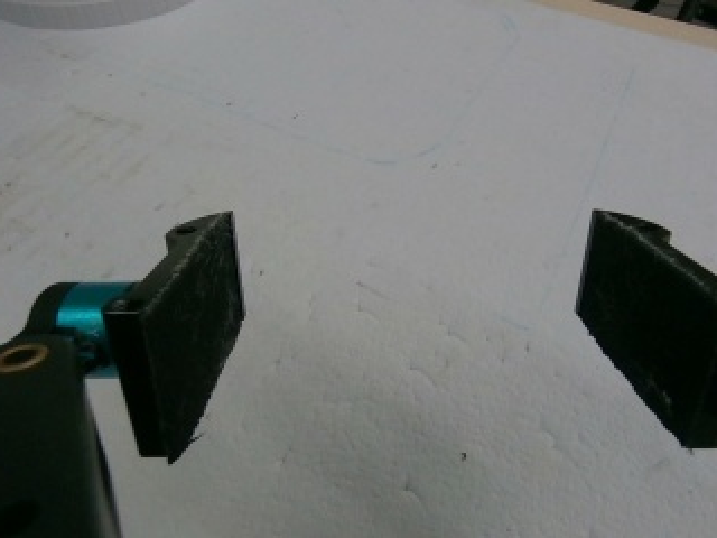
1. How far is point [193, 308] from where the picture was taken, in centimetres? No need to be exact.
About 9 cm.
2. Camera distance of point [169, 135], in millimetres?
Its depth is about 245 mm.
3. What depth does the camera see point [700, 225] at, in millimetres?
Around 203 mm.
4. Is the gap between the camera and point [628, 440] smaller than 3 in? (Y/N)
N
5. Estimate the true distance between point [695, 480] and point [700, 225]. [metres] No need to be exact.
0.11 m or so.
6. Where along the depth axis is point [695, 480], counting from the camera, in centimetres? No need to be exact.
14 cm, roughly.
